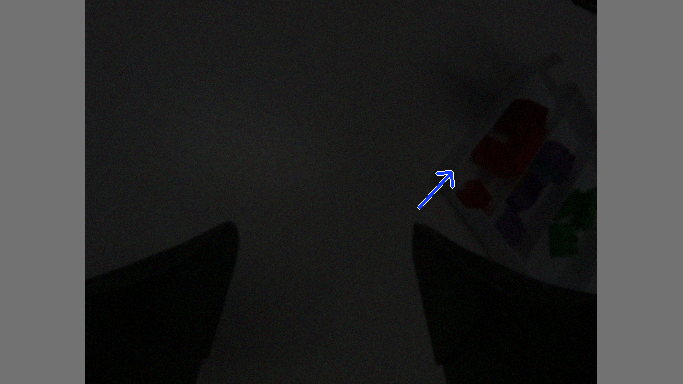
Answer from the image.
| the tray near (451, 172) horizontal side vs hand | Right |
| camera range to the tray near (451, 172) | 35.7 centimetres |
